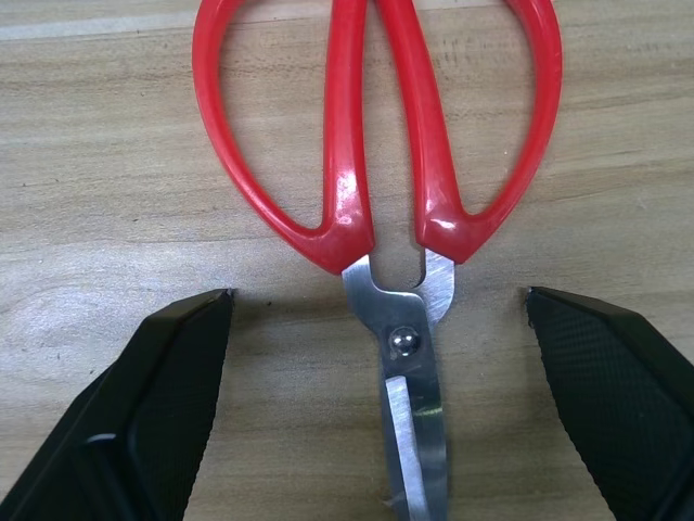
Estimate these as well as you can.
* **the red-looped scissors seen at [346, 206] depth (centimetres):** 9.7
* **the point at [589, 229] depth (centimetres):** 10.6
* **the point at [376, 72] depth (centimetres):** 10.6
